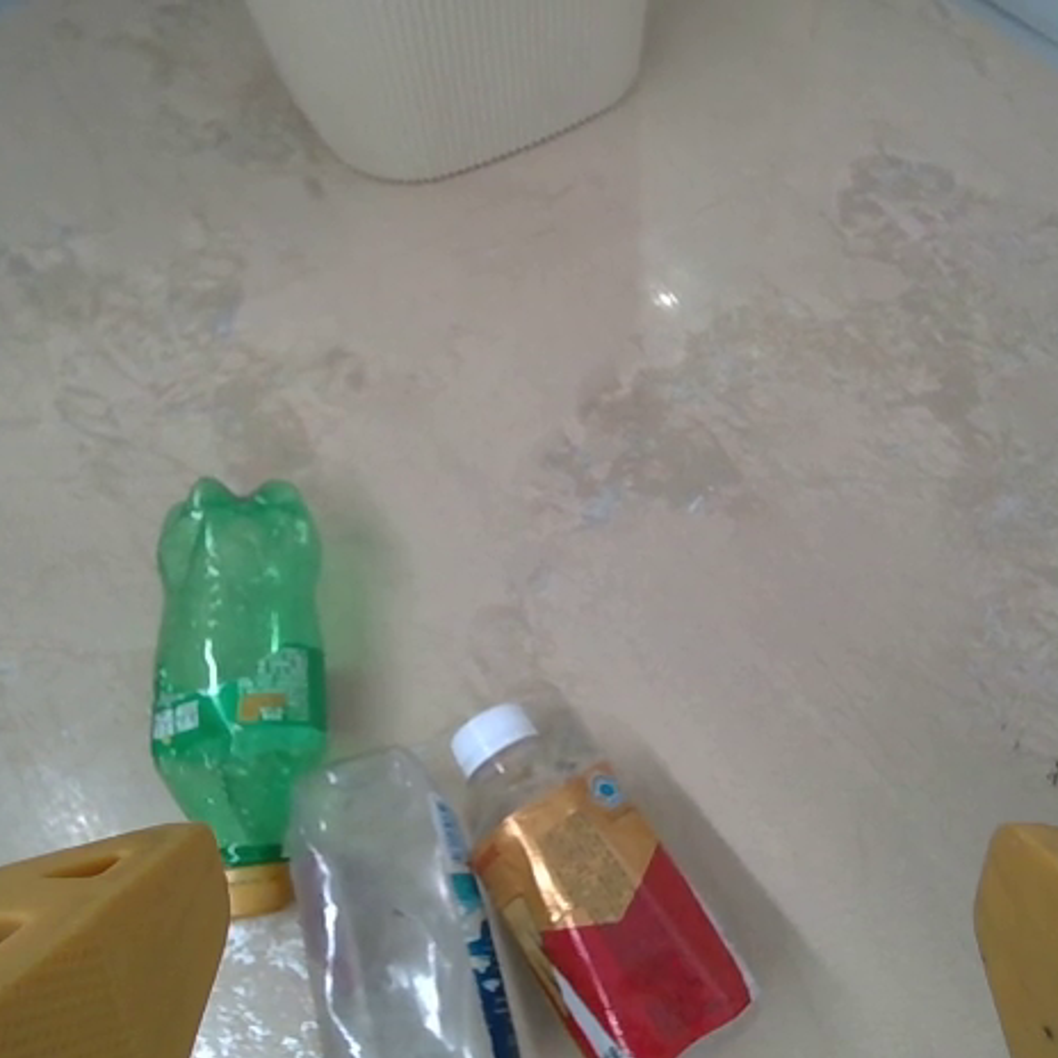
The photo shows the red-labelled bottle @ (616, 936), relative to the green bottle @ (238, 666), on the right.
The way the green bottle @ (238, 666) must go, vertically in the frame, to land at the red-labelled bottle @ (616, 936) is down.
